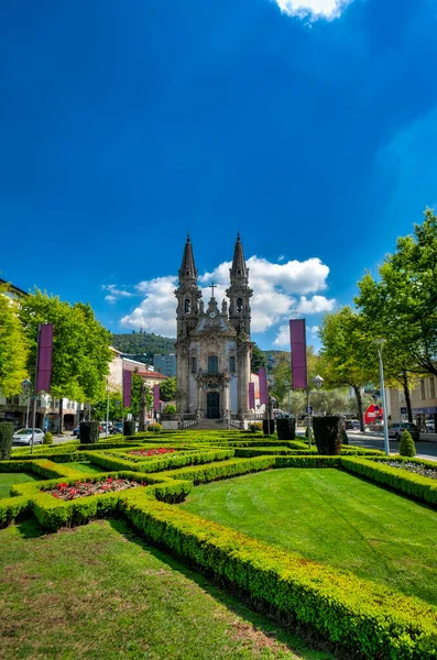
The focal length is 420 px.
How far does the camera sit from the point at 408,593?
5.50m

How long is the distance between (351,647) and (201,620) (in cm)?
169

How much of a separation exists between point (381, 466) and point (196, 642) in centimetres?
1066

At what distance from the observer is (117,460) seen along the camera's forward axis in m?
15.8

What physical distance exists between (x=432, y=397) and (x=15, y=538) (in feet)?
158

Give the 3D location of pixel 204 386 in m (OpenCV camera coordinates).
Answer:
(-1.86, 7.38, 54.72)

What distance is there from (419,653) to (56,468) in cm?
1315

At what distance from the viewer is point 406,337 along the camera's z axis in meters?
28.3

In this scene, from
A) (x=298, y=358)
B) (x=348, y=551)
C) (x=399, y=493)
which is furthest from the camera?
(x=298, y=358)

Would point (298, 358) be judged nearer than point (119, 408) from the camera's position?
Yes

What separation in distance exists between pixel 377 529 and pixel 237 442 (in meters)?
16.0

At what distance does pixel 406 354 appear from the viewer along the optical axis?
1192 inches

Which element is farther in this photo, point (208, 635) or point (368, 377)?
point (368, 377)

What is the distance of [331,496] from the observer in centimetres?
1127

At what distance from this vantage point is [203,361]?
184 ft

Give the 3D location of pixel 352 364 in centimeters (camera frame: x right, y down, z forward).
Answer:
(1306, 337, 4091)

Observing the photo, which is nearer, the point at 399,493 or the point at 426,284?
the point at 399,493

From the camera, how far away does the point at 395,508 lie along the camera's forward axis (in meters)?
10.0

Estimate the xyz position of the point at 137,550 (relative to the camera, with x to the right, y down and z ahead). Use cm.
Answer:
(-141, 382, 728)

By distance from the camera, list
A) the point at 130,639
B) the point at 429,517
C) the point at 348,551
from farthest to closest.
the point at 429,517, the point at 348,551, the point at 130,639

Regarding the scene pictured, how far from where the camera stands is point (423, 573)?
20.2 ft

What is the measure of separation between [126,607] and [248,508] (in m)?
5.23

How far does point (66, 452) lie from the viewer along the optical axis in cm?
2147
